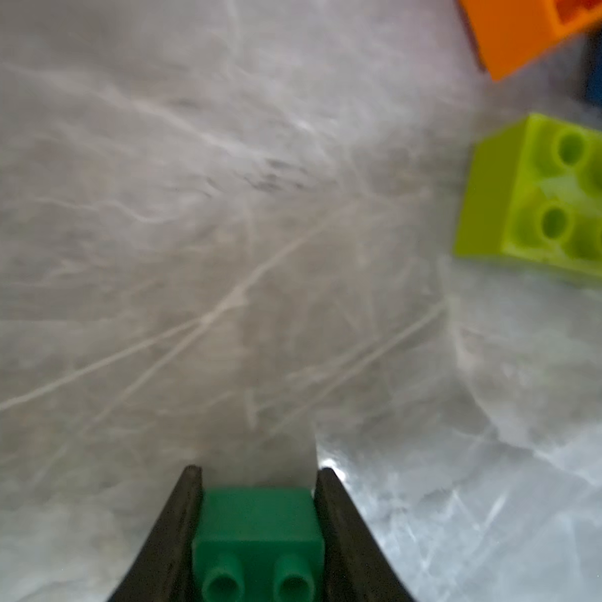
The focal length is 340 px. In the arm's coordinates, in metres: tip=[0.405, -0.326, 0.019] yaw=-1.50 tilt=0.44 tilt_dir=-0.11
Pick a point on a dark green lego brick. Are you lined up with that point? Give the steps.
Dark green lego brick: at (257, 542)
Spot straight below the gripper: (257, 488)
Gap right in the picture ≈ -0.002 m
Gap up in the picture ≈ 0.000 m
Picture right, in the arm's axes = (cos(yaw), sin(yaw)) = (cos(-1.50), sin(-1.50)) = (0.071, -0.997)
Picture up, in the arm's axes = (-sin(yaw), cos(yaw)) = (0.997, 0.071)
Move = gap right × picture right + gap up × picture up = -0.002 × (0.071, -0.997) + 0.000 × (0.997, 0.071) = (0.000, 0.002) m
Goal = tip + move = (0.405, -0.326) + (0.000, 0.002) = (0.405, -0.324) m
Length of the move = √(0.000² + 0.002²) = 0.002 m
Lined up (within 0.02 m)? 0.002 < 0.02, so yes
